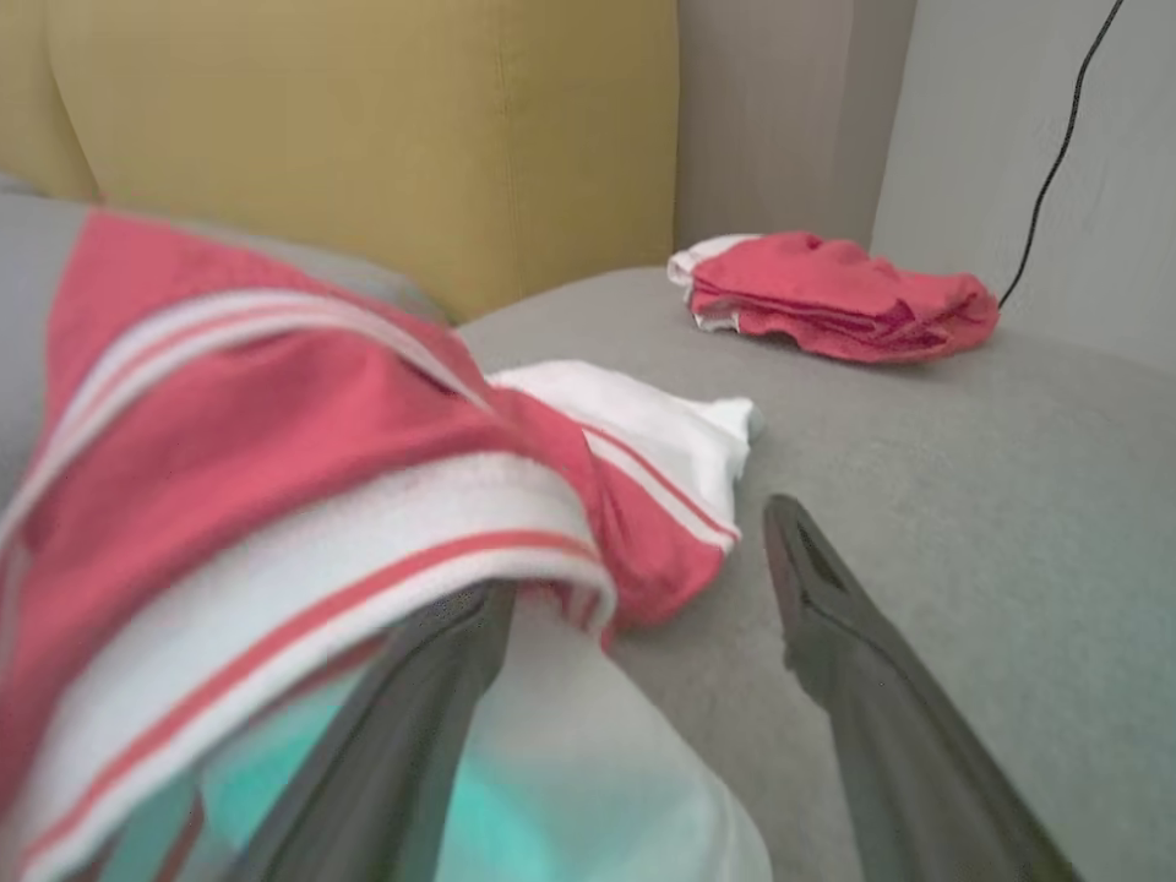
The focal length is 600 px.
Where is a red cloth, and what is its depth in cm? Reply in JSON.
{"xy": [861, 310], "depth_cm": 30.9}
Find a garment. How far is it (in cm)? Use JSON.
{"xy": [283, 451], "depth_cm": 9.1}
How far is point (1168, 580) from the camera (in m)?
0.204
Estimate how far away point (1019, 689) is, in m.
0.163
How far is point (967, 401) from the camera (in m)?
0.301
